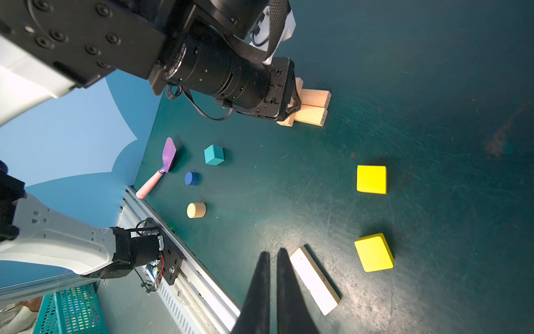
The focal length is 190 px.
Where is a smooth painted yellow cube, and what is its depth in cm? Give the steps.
Pixel: (371, 246)
Endpoints: (360, 259), (389, 248)
Apparent size = sqrt((389 - 360)**2 + (259 - 248)**2) = 31 px
Real size ~ 3.2 cm
Distance from the camera = focal length * real size / apparent size = 190 * 3.2 / 31 = 19.6 cm
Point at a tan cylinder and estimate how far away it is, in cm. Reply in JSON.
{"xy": [195, 208], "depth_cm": 40.0}
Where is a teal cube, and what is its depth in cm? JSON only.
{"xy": [214, 153], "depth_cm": 39.8}
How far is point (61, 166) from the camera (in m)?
0.550
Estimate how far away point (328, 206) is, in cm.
27.4
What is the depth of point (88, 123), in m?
0.564
